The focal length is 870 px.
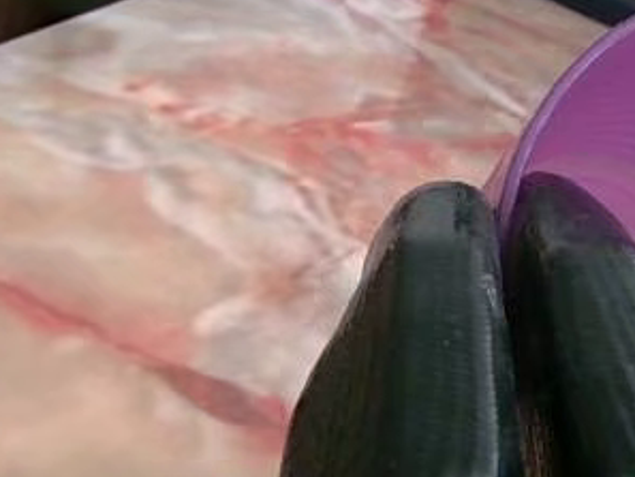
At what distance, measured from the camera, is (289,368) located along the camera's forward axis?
0.302m

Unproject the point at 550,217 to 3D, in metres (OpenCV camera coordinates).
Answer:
(0.022, -0.002, 0.081)

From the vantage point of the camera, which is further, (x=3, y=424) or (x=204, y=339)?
(x=204, y=339)

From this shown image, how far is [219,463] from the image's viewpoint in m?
0.262

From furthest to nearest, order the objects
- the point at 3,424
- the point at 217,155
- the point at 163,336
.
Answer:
the point at 217,155, the point at 163,336, the point at 3,424

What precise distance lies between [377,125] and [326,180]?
0.088 m

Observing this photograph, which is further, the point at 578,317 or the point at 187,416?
the point at 187,416

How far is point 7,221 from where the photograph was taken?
0.319 m

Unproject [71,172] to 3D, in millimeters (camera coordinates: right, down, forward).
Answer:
(-96, -27, 355)

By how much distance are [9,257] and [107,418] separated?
7.4 cm

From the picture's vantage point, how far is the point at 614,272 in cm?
6.9

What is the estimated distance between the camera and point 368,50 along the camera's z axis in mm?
586

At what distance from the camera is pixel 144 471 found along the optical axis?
0.825 feet

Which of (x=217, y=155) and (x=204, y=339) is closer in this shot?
(x=204, y=339)

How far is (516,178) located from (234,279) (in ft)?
0.805

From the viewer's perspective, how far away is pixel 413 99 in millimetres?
540

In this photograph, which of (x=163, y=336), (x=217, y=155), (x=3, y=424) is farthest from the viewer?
(x=217, y=155)

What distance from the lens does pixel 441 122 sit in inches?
20.51

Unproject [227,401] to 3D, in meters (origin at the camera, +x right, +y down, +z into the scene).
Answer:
(-0.027, 0.050, 0.282)

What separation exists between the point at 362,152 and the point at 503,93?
201 mm

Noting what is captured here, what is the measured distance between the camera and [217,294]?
322 mm

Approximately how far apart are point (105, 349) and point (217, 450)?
0.049 m

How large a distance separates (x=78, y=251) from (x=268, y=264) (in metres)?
0.071
